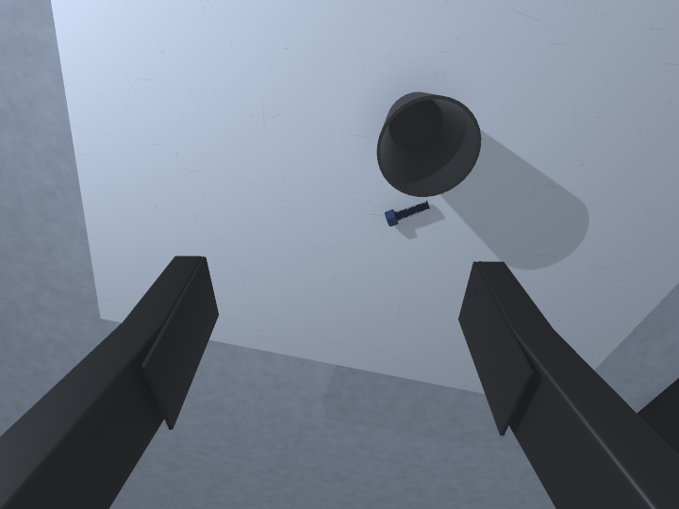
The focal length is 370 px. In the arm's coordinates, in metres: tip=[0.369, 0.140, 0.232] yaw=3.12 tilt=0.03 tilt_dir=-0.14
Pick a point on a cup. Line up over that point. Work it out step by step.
Cup: at (427, 144)
Spot straight below the gripper: (351, 92)
Offset right in the image ≈ 0.084 m
Offset up in the image ≈ -0.051 m
Image right, in the arm's axes = (cos(yaw), sin(yaw)) = (cos(3.12), sin(3.12)) = (-1.000, 0.022)
Image up, in the arm's axes = (-sin(yaw), cos(yaw)) = (-0.022, -1.000)
Move = offset right × image right + offset up × image up = 0.084 × (-1.000, 0.022) + (-0.051) × (-0.022, -1.000) = (-0.083, 0.053) m
New position = tip + move = (0.369, 0.140) + (-0.083, 0.053) = (0.286, 0.193) m
Length of the move = √((-0.083)² + 0.053²) = 0.098 m
Lined up before the move (within 0.02 m)? 0.098 ≥ 0.02, so no
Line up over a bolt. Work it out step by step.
Bolt: at (404, 213)
Spot straight below the gripper: (351, 92)
Offset right in the image ≈ 0.066 m
Offset up in the image ≈ -0.129 m
Image right, in the arm's axes = (cos(yaw), sin(yaw)) = (cos(3.12), sin(3.12)) = (-1.000, 0.022)
Image up, in the arm's axes = (-sin(yaw), cos(yaw)) = (-0.022, -1.000)
Move = offset right × image right + offset up × image up = 0.066 × (-1.000, 0.022) + (-0.129) × (-0.022, -1.000) = (-0.063, 0.130) m
New position = tip + move = (0.369, 0.140) + (-0.063, 0.130) = (0.306, 0.270) m
Length of the move = √((-0.063)² + 0.130²) = 0.144 m
Lined up before the move (within 0.02 m)? 0.144 ≥ 0.02, so no
